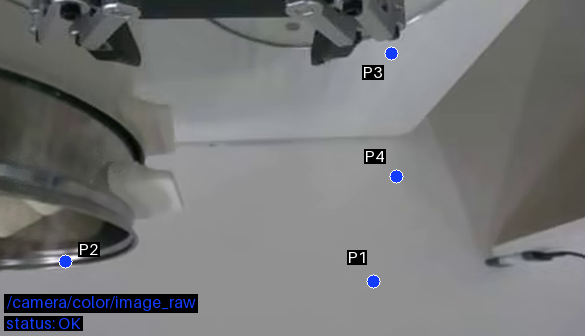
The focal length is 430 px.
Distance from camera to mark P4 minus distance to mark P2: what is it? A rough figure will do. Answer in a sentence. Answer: From the camera, mark P4 is more distant than mark P2 by 12in.
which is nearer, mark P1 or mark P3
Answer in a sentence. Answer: Of mark P1 and mark P3, the lower depth value goes to mark P3.
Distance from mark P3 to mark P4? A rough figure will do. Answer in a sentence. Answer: Taking depth into account, mark P4 and mark P3 are 10in apart.
